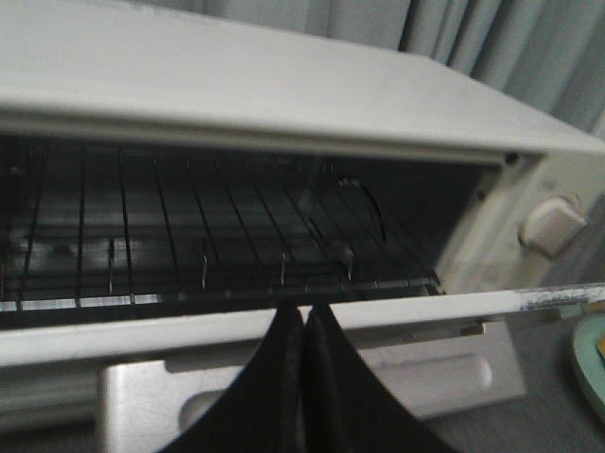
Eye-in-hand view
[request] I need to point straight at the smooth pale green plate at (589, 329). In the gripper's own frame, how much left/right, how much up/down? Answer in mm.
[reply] right 254 millimetres, then down 173 millimetres
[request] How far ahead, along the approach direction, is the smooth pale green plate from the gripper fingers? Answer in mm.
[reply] 247 millimetres
